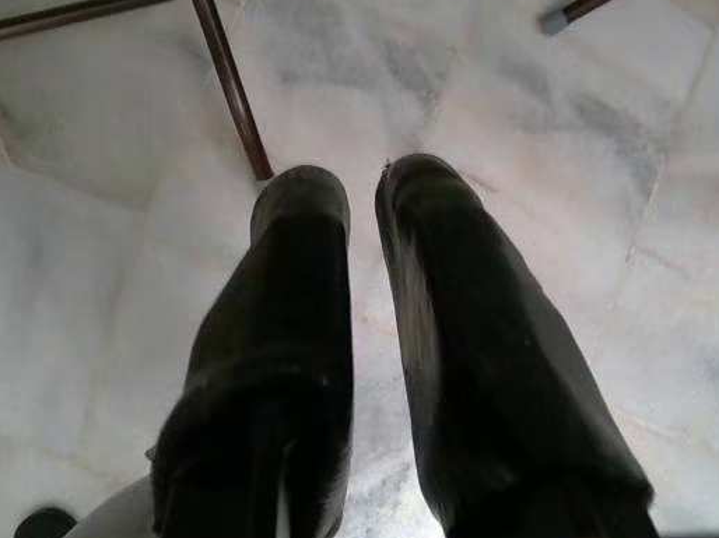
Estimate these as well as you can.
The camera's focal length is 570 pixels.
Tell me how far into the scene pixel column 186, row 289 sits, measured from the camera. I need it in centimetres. 61.6 cm.
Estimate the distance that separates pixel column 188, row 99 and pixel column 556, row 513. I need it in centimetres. 64.2 cm.
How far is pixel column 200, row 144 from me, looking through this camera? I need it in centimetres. 62.9 cm.
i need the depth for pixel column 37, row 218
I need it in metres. 0.614 m.
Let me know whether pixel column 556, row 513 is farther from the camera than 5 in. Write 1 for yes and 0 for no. 0
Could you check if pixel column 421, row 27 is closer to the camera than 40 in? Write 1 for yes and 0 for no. 1
